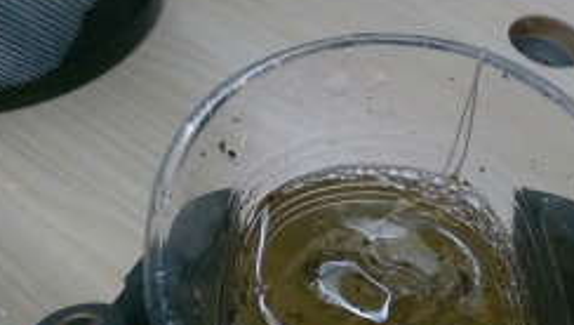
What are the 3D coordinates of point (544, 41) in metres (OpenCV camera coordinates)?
(0.160, -0.075, 0.308)

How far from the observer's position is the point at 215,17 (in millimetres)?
320

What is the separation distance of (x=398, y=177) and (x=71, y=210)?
0.158 m

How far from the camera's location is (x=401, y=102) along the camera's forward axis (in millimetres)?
131

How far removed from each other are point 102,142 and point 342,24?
0.155 meters

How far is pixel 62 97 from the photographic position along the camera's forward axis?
28.0 cm

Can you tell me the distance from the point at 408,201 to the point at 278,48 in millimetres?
178

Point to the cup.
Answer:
(386, 297)

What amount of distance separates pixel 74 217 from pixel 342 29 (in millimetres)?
183

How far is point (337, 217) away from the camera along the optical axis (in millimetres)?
147

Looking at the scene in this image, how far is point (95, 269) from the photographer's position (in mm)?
219

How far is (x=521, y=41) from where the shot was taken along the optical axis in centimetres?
30.9

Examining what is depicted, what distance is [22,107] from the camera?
0.905 ft

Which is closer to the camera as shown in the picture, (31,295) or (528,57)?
(31,295)

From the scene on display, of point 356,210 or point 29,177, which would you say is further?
point 29,177

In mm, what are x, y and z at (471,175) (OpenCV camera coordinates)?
(50, 3, 134)

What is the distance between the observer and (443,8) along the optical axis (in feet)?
1.064

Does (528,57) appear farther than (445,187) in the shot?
Yes
